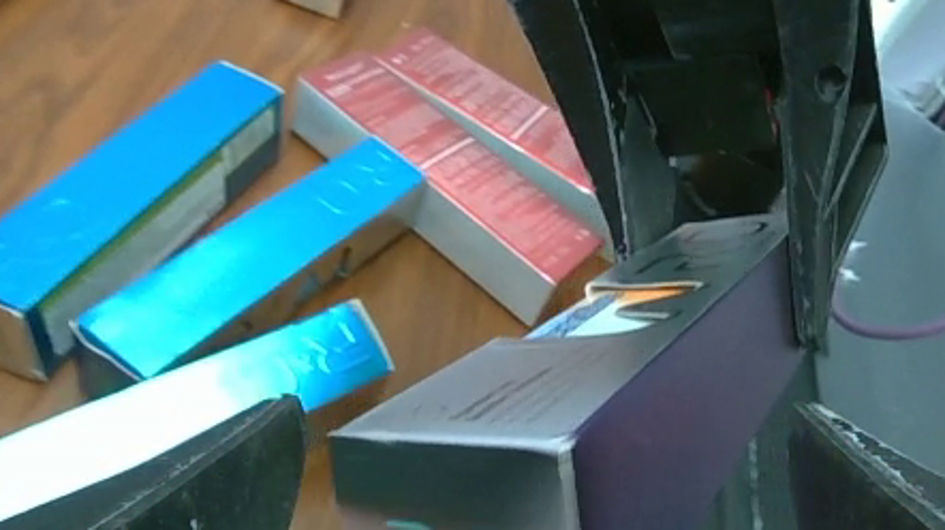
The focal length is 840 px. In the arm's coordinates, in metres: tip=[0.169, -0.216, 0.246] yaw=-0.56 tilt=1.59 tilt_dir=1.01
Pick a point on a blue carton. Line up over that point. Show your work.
Blue carton: pixel (159, 178)
Going straight down, the gripper lands at: (542, 418)
Error right in the image ≈ -0.139 m
Error up in the image ≈ 0.216 m
Image right, in the arm's axes = (cos(yaw), sin(yaw)) = (cos(-0.56), sin(-0.56)) = (0.847, -0.531)
Image up, in the arm's axes = (-sin(yaw), cos(yaw)) = (0.531, 0.847)
Move = error right × image right + error up × image up = -0.139 × (0.847, -0.531) + 0.216 × (0.531, 0.847) = (-0.003, 0.257) m
Goal = tip + move = (0.169, -0.216) + (-0.003, 0.257) = (0.166, 0.041) m
Distance to move = √((-0.003)² + 0.257²) = 0.257 m
Lined up already (within 0.02 m)? 0.257 ≥ 0.02, so no
